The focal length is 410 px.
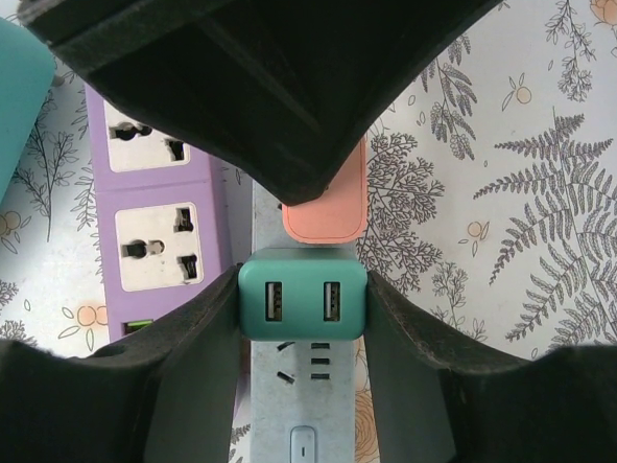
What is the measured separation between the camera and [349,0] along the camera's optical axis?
70 millimetres

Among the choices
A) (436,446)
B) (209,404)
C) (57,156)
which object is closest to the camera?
(436,446)

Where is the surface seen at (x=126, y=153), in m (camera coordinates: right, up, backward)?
(-0.076, 0.033, -0.170)

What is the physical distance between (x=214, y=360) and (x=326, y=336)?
0.136 ft

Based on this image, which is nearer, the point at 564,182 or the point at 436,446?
the point at 436,446

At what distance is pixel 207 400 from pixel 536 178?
191 mm

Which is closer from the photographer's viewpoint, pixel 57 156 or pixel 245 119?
pixel 245 119

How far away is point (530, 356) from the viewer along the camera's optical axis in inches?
8.02

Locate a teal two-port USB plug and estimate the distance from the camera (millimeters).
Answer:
(302,299), 126 millimeters

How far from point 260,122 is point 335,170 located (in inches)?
1.08

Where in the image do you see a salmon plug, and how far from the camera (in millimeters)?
(328,217), 132 millimeters

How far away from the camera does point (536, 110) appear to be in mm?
208

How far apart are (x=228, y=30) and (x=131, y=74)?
20 millimetres

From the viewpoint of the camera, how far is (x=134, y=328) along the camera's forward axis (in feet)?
0.556

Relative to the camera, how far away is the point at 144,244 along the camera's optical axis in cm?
16.9

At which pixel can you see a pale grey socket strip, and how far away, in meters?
(302,414), 0.171 meters

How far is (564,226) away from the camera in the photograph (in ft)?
0.676

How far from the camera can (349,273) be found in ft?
0.417

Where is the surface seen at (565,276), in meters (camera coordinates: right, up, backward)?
(0.129, -0.023, -0.205)

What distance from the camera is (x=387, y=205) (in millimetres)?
204
